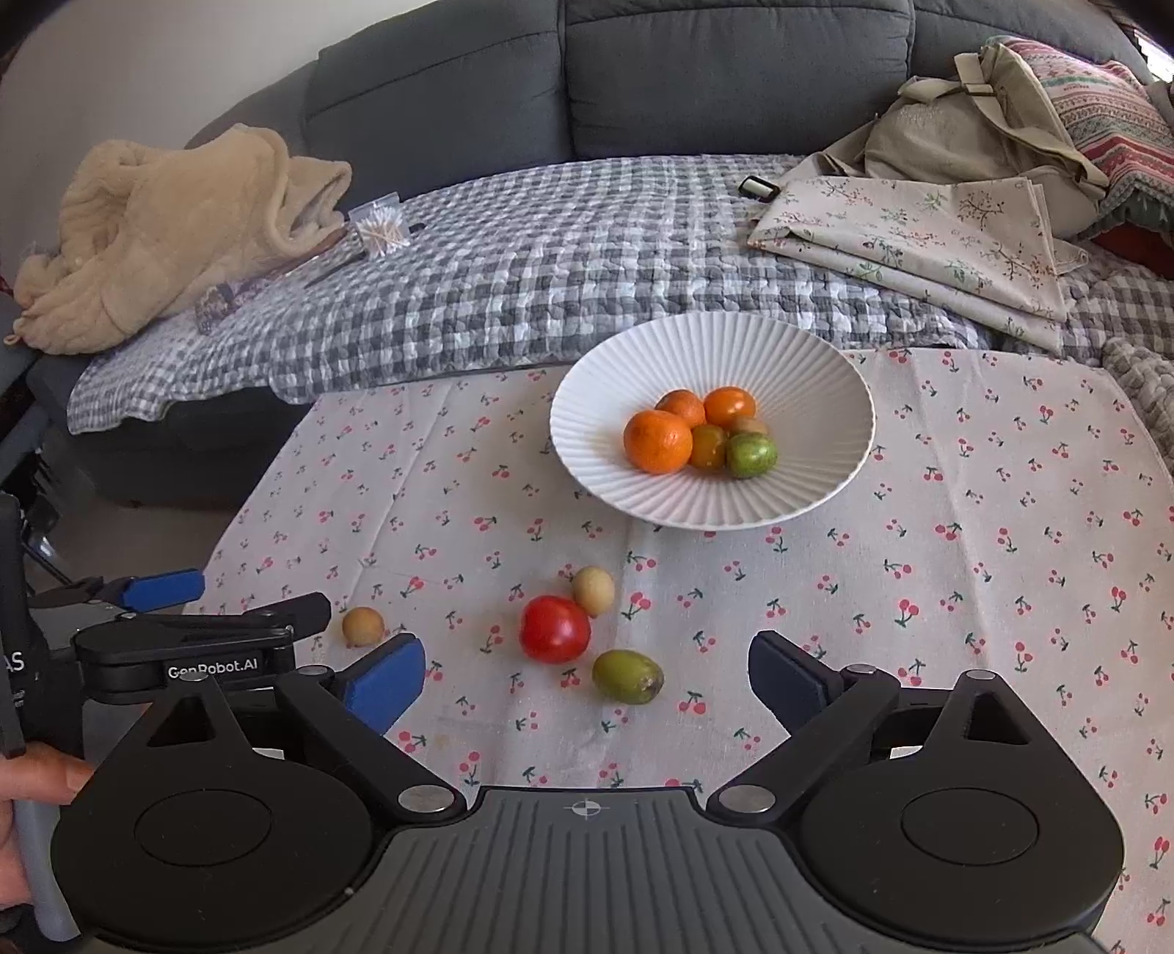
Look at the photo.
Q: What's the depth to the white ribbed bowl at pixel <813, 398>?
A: I'd say 354 millimetres.
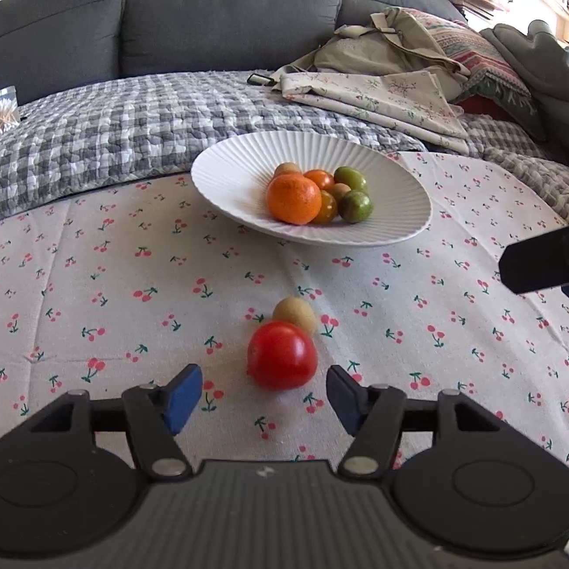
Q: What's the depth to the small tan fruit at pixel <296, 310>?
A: I'd say 191 millimetres.
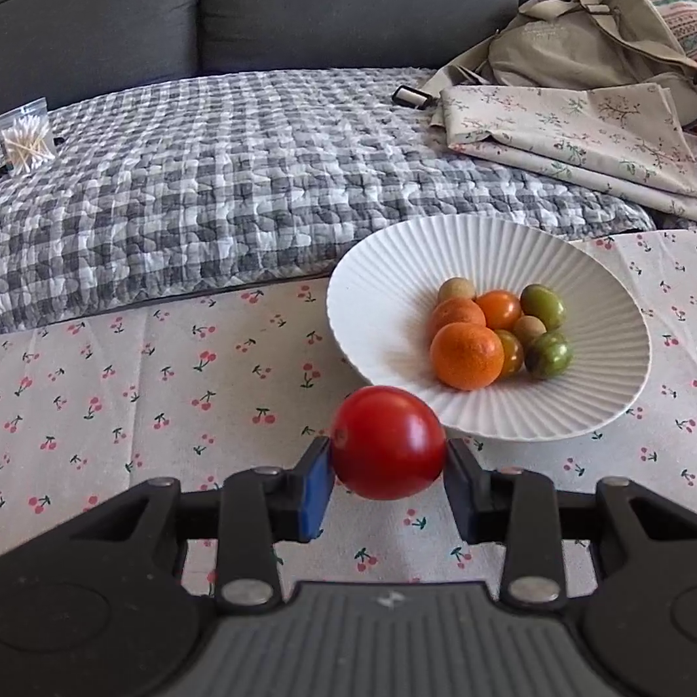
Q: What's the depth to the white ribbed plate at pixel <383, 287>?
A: I'd say 338 millimetres.
